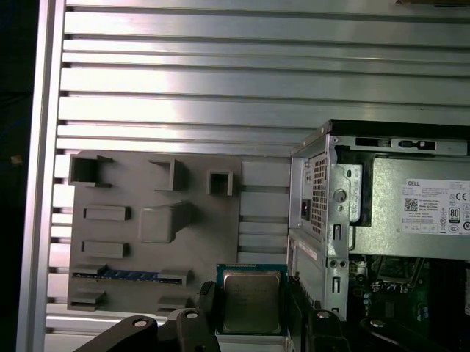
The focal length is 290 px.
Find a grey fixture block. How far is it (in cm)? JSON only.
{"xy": [113, 213], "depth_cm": 37.2}
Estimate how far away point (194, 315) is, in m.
0.11
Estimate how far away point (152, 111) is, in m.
0.39
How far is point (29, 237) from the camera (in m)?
0.39
